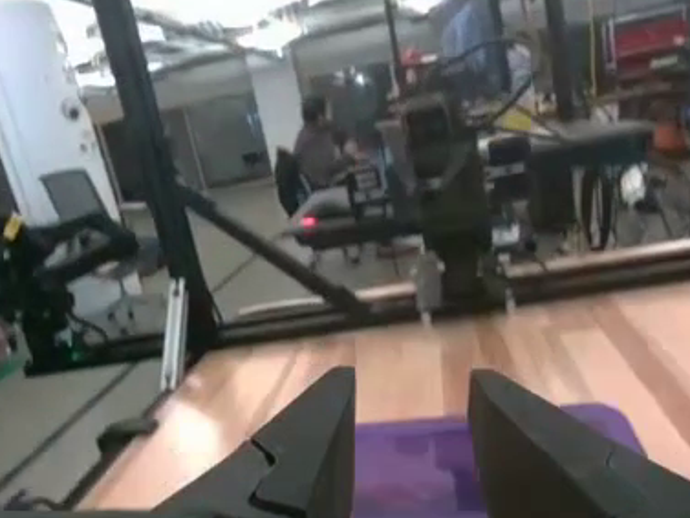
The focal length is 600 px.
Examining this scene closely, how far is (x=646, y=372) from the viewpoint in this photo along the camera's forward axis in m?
0.529

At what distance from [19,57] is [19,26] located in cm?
20.0

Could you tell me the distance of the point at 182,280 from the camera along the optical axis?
79.6 centimetres

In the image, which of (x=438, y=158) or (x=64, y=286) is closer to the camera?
(x=438, y=158)

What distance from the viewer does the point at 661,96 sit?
188.84 inches

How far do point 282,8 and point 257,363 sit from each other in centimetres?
477.4

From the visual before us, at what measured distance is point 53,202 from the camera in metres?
3.872

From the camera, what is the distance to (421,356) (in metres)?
0.666

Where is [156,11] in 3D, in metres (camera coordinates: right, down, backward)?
(-1.582, -2.072, -5.112)

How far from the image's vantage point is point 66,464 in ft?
7.805

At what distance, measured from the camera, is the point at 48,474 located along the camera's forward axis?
2.328 meters

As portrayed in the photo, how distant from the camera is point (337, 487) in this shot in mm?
78

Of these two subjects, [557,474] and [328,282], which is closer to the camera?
[557,474]

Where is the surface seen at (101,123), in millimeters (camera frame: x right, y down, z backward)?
(-1843, -1022, -4585)

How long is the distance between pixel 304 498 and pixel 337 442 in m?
0.017

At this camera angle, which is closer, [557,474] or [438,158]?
[557,474]

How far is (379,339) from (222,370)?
201mm
